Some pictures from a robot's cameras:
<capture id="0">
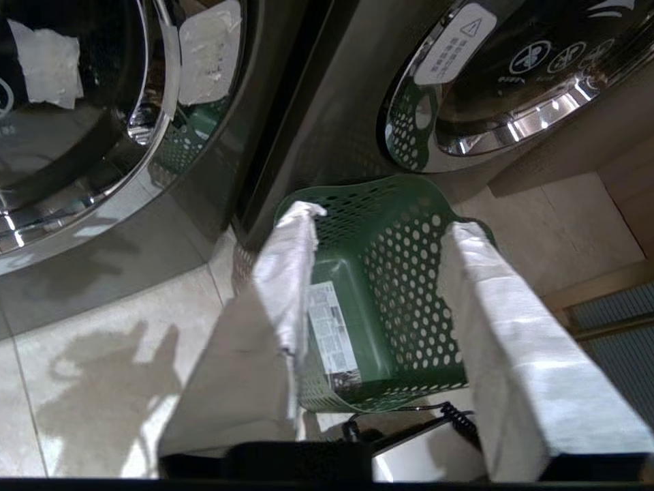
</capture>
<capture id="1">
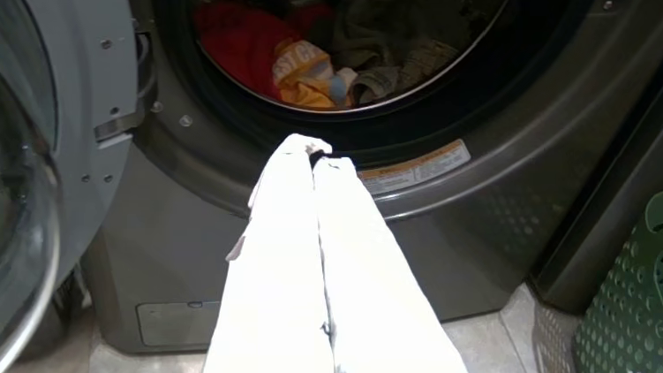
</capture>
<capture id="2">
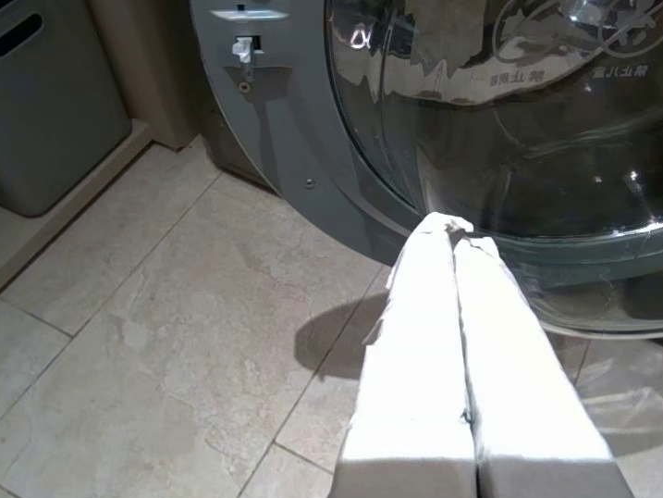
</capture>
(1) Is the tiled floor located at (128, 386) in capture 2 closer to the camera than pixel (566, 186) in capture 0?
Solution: Yep
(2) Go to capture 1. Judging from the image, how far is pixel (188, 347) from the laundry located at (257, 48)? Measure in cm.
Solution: 43.1 cm
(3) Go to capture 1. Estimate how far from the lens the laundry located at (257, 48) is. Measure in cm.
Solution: 79.2 cm
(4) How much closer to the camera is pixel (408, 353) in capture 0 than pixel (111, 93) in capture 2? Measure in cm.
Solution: 12.6 cm
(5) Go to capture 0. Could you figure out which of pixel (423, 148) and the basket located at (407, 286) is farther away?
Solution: The basket located at (407, 286)
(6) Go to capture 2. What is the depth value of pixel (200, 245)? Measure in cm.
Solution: 94.5 cm
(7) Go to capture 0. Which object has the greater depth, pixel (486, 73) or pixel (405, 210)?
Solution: Pixel (405, 210)
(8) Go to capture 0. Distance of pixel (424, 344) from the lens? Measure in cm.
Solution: 79.1 cm
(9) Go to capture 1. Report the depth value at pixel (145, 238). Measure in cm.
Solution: 62.9 cm
